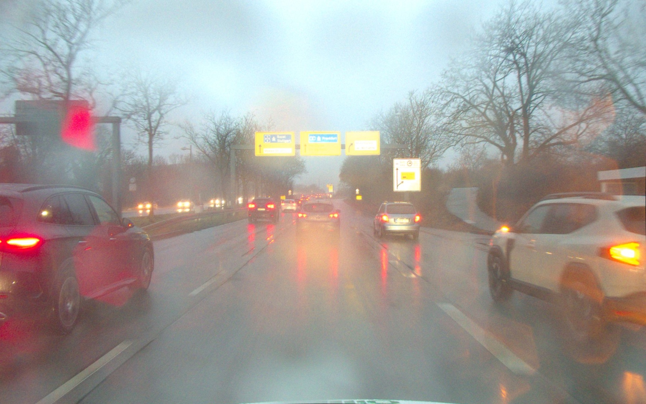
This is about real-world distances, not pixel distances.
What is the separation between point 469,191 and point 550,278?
41.1 meters

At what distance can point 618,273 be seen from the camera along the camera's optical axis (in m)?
5.25

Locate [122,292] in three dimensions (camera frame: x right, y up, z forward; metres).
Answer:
(-2.96, -1.28, 7.83)

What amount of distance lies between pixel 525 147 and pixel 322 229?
57.8 feet

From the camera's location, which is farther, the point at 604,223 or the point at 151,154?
the point at 151,154

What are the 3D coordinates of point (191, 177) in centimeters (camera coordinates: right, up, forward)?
(-1166, 174, 4632)

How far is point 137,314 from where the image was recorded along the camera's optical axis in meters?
7.60

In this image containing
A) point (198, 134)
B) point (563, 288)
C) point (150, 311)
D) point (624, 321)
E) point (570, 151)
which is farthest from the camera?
point (198, 134)

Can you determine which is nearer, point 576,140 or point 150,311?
point 150,311

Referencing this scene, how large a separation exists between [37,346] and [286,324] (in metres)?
42.1

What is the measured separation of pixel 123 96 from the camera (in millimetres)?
24392

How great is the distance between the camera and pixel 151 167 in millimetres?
33416

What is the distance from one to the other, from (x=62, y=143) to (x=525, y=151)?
25187 millimetres

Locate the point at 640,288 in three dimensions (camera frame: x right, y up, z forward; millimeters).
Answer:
(2936, -803, 5109)

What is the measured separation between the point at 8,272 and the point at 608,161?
26329 millimetres

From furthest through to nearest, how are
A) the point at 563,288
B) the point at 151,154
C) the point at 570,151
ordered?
the point at 151,154 > the point at 570,151 > the point at 563,288

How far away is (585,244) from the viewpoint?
5.96 m

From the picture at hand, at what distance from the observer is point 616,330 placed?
202 inches

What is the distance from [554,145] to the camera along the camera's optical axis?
98.6ft

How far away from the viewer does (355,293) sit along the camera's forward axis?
47.3 metres

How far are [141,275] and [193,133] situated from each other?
159 ft

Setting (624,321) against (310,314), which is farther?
(310,314)

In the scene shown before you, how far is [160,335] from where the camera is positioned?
640 centimetres
